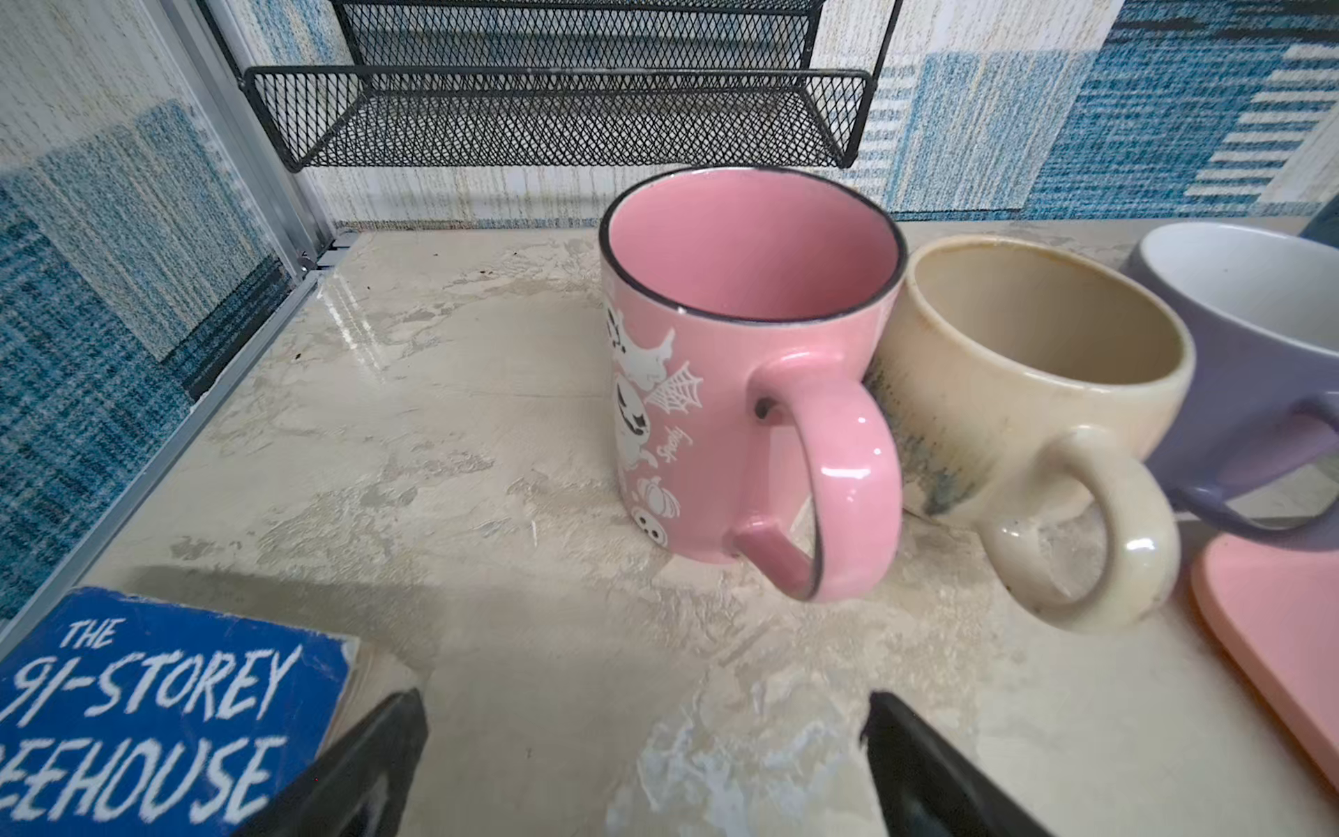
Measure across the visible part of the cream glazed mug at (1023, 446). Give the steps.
Physical size ≈ 12.5 cm
Edges: (1012, 595), (1040, 245)
Size in the image = √((1040 − 1012)² + (595 − 245)²) = 351 px
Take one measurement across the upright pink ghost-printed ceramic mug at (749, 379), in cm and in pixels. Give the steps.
Physical size ≈ 12.4 cm
Edges: (745, 558), (755, 168)
Size in the image = √((755 − 745)² + (558 − 168)²) = 390 px
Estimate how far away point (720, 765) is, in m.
0.149
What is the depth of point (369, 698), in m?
0.134
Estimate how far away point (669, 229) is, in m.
0.166
